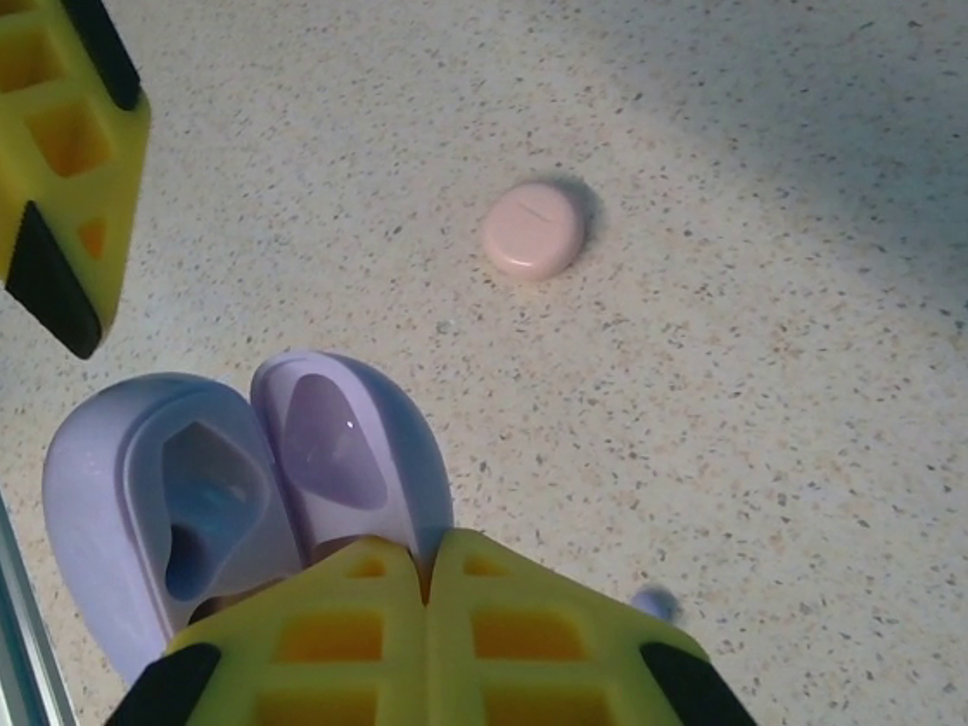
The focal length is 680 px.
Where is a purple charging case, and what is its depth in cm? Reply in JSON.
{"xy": [234, 476], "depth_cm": 8.4}
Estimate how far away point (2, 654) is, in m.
0.38
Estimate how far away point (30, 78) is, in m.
0.10
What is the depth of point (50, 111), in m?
0.10
